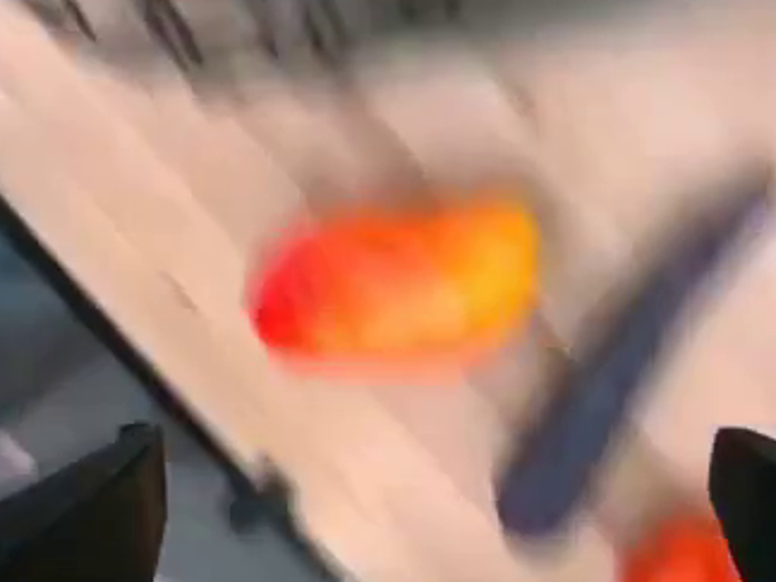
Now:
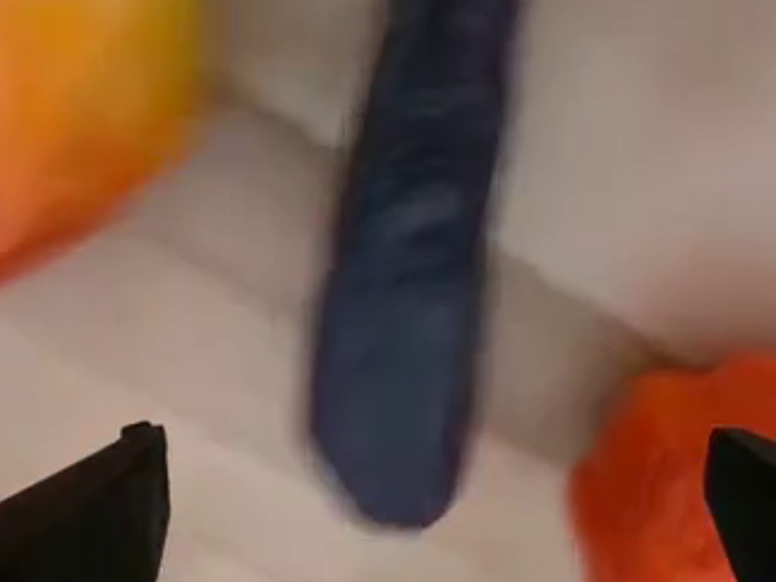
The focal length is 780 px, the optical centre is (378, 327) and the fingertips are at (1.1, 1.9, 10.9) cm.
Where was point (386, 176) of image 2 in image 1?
[596, 373]
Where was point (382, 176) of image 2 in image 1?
[600, 370]
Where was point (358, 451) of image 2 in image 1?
[523, 490]
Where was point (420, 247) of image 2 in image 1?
[597, 411]
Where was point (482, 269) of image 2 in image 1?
[620, 432]
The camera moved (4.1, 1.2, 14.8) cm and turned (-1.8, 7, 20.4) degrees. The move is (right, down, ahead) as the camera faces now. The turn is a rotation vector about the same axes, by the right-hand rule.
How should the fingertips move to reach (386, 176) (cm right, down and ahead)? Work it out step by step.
In image 1: (596, 373)
Lens distortion: small
With the camera's turn undone = (596, 373) rotated by (1.8, -7, -20.4) degrees = (496, 288)
Disparity in y = 288 - 176 = 112 px
Pixels from centre = 288 - 327 = -39 px
Depth = (focal length · move down - pixels from centre · move ahead) / disparity = (780 · 1.2 - (-39) · 14.8) / 112 = (936 - (-577.2)) / 112 = 1513.2 / 112 = 13.5 cm
Right of the camera = (x - centre x) · depth / focal length = (386 - 378) · 13.5 / 780 = 0.1 cm
Down from the camera = (y - centre y) · depth / focal length = (176 - 327) · 13.5 / 780 = -2.6 cm
Offset = (right, down, depth) - fingertips = (0.1, -2.6, 13.5) - (1.1, 1.9, 10.9) = (-1.0, -4.5, 2.6) cm
Would the fingertips close on that exact spot? no
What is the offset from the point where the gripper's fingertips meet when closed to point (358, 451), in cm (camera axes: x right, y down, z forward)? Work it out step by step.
In image 1: (523, 490)
Lens distortion: small
With the camera's turn undone = (523, 490) rotated by (1.8, -7, -20.4) degrees = (470, 420)
Disparity in x = 470 - 358 = 112 px
Pixels from centre = 470 - 378 = 92 px
Depth = (focal length · move right - pixels from centre · move ahead) / disparity = (780 · 4.1 - 92 · 14.8) / 112 = (3198 - 1361.6) / 112 = 1836.4 / 112 = 16.4 cm
Right of the camera = (x - centre x) · depth / focal length = (358 - 378) · 16.4 / 780 = -0.4 cm
Down from the camera = (y - centre y) · depth / focal length = (451 - 327) · 16.4 / 780 = 2.6 cm
Offset = (right, down, depth) - fingertips = (-0.4, 2.6, 16.4) - (1.1, 1.9, 10.9) = (-1.5, 0.7, 5.5) cm
Would the fingertips close on that exact spot? no
